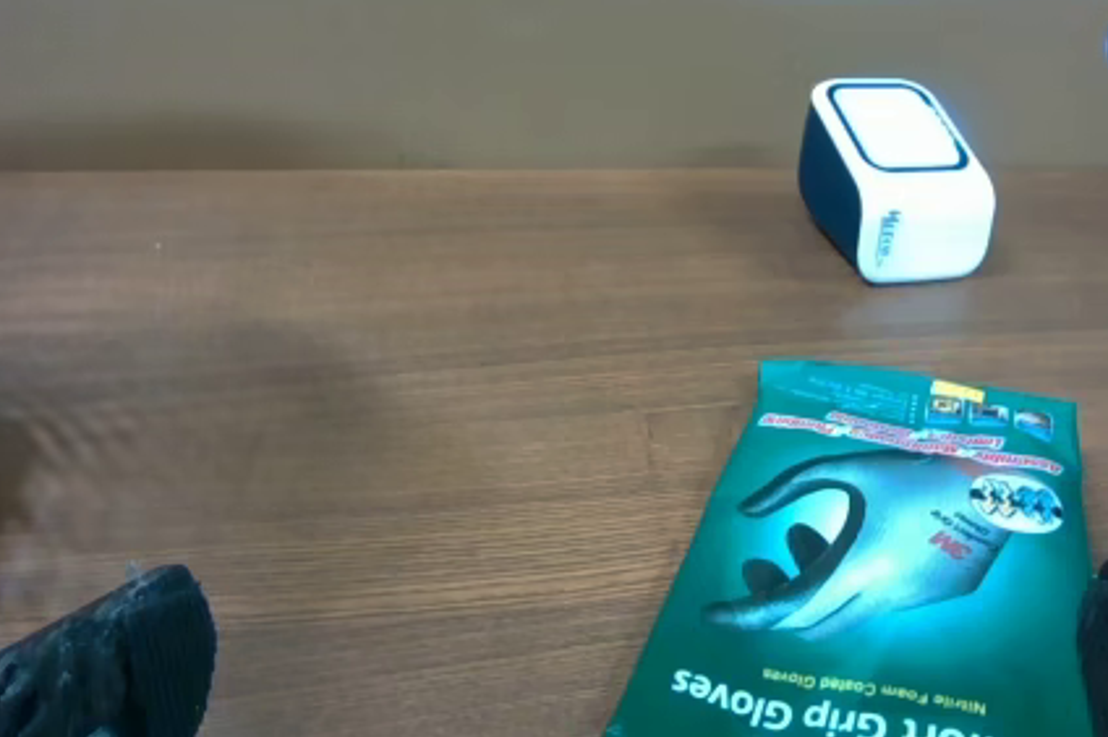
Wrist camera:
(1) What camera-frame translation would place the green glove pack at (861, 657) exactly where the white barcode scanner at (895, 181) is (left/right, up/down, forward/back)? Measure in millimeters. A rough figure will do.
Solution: right 73 millimeters, up 178 millimeters, forward 222 millimeters
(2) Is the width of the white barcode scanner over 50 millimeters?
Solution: yes
